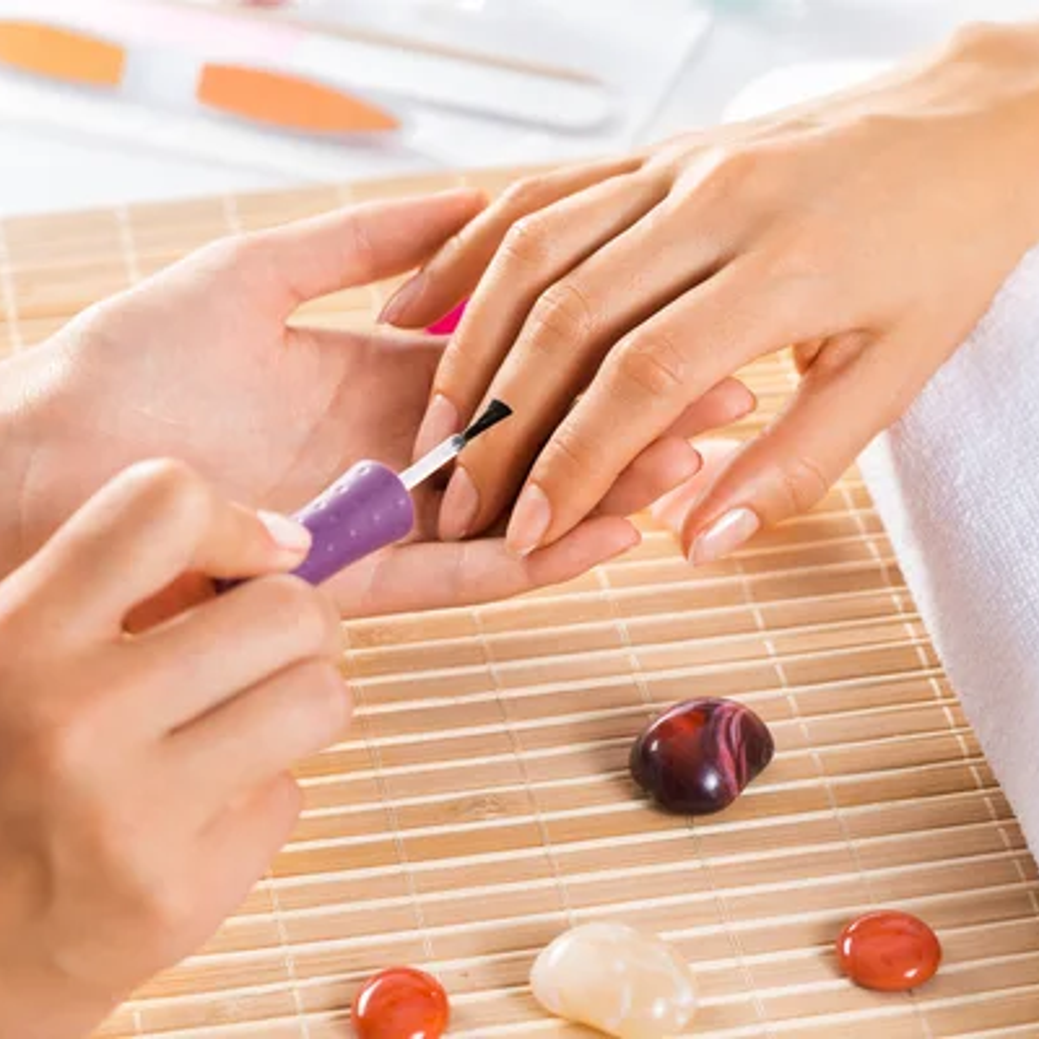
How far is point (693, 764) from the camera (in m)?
0.724
